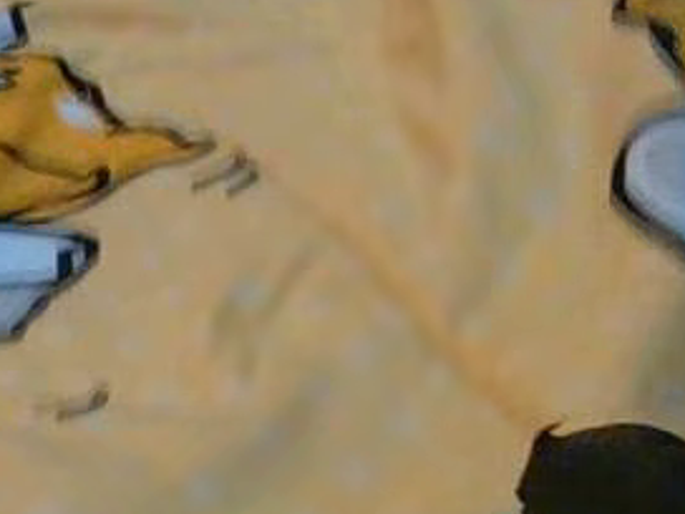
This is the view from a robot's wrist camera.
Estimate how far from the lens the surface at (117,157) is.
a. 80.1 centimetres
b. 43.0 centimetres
b.

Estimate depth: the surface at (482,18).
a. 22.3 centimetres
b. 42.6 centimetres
b.

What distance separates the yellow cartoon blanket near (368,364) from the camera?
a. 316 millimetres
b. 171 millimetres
a.

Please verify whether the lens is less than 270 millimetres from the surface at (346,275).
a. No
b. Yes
a.

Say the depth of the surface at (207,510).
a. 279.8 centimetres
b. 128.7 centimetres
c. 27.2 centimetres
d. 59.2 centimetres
c.

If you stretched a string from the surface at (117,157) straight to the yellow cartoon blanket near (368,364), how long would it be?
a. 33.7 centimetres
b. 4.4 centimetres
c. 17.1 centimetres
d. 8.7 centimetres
c.

